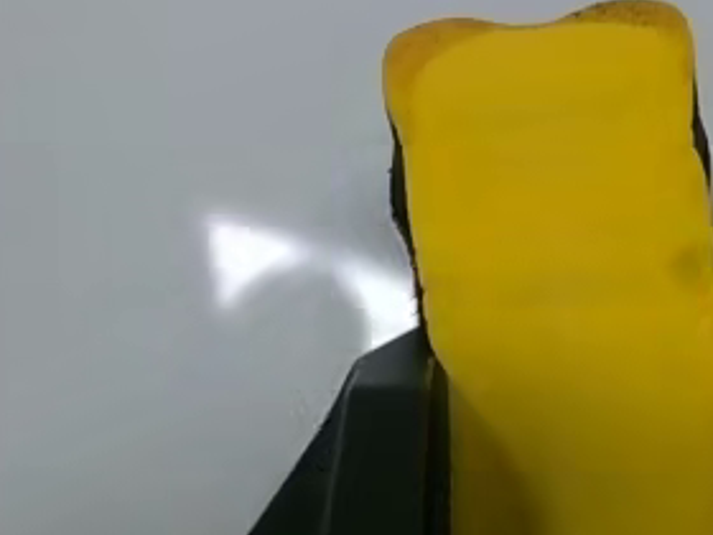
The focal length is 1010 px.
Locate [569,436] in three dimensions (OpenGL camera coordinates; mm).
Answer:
(18, -14, -82)

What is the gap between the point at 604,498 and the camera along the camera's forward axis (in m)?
0.079

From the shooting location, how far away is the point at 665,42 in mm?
102

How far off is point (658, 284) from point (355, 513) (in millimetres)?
35

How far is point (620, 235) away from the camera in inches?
3.51

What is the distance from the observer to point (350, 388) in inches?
3.37

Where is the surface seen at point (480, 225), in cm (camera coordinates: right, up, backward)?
(1.1, 0.4, -9.2)

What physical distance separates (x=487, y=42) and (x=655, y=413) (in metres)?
0.043

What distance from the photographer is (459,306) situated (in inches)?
3.50

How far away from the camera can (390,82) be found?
105 millimetres

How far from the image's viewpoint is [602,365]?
84 millimetres

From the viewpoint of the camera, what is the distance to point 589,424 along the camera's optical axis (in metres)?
0.082

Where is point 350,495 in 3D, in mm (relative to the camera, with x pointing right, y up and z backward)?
(0, -16, -72)

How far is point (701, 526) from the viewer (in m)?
0.077
